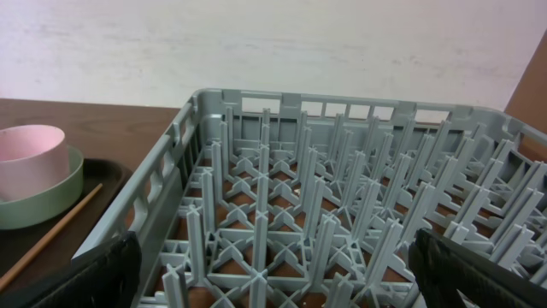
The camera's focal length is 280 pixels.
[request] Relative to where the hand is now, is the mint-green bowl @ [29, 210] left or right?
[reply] Left
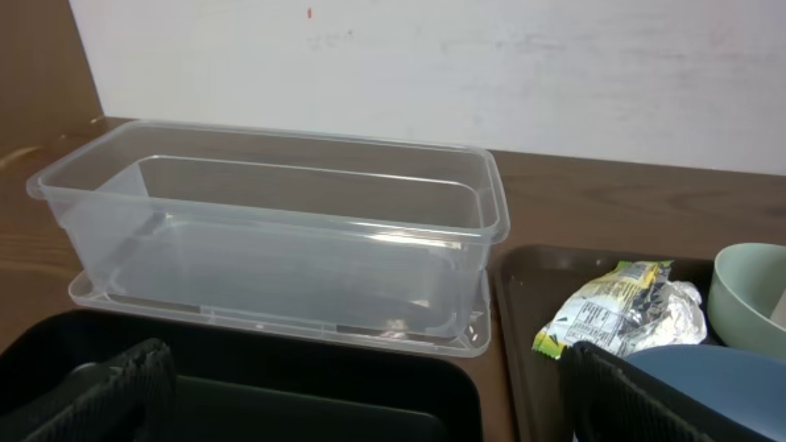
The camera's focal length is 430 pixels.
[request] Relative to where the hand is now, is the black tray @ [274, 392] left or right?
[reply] Left
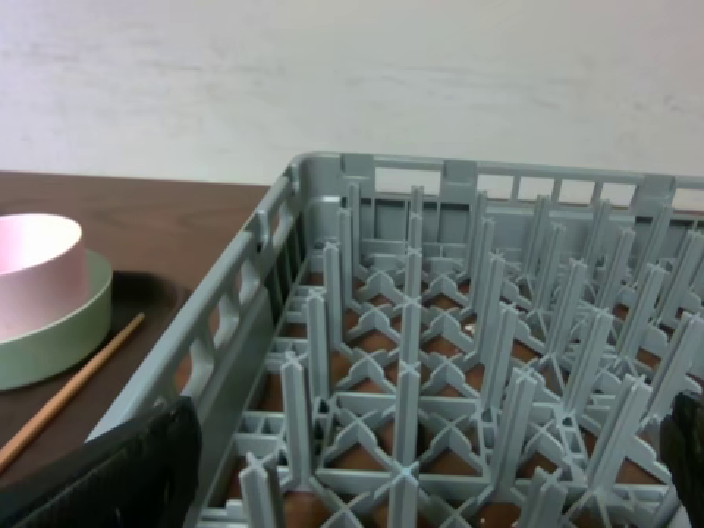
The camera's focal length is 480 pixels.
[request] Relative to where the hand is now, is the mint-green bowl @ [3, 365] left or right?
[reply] Left
